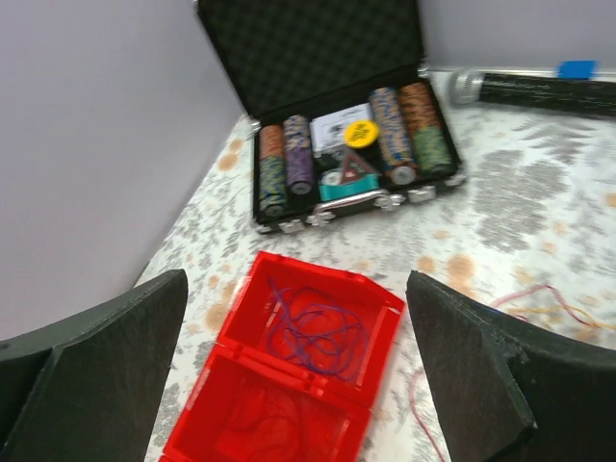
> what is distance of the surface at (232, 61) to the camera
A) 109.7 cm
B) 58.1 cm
B
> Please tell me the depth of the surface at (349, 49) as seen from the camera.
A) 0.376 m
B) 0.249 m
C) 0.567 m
C
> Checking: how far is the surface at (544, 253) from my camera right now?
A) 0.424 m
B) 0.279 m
A
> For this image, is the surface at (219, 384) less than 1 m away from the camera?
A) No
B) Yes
B
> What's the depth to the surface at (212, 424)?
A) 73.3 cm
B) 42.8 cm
B
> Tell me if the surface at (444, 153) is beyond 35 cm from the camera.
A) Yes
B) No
A
